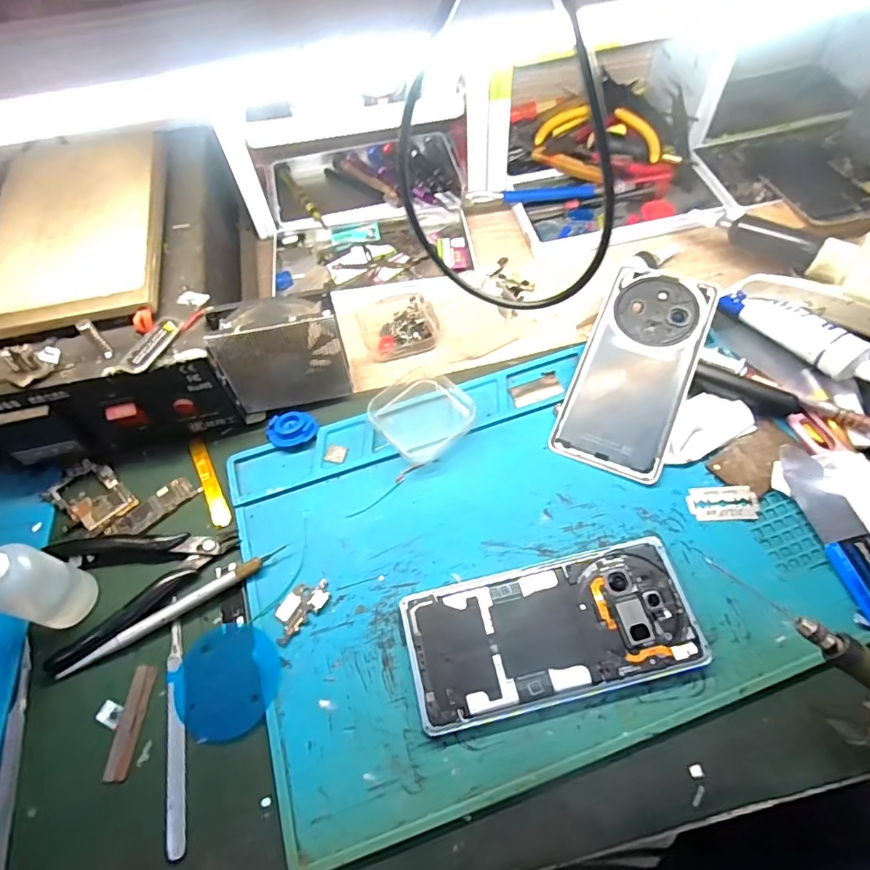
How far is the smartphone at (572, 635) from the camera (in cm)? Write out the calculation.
Edges: (411, 669), (686, 599)
Physical span across the line of sight: about 16.3 cm
Span in pixels = sqrt((686 - 411)^2 + (669 - 599)^2) = 284 px
Focal length: about 530 px
Depth = focal length * physical span / span in pixels = 530 * 16.3 / 284 = 30.4 cm
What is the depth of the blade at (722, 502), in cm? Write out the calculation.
Edges: (686, 504), (759, 502)
Physical span across the line of sight: about 4.7 cm
Span in pixels = sqrt((759 - 686)^2 + (504 - 502)^2) = 73 px
Depth = focal length * physical span / span in pixels = 530 * 4.7 / 73 = 34.1 cm
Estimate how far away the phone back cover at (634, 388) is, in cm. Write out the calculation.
Edges: (666, 275), (600, 469)
Physical span across the line of sight: about 14.7 cm
Span in pixels = sqrt((666 - 600)^2 + (469 - 275)^2) = 205 px
Depth = focal length * physical span / span in pixels = 530 * 14.7 / 205 = 38.0 cm
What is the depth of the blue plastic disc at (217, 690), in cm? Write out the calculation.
Edges: (224, 623), (224, 743)
Physical span across the line of sight: about 6.9 cm
Span in pixels = 743 - 623 = 120 px
Depth = focal length * physical span / span in pixels = 530 * 6.9 / 120 = 30.5 cm
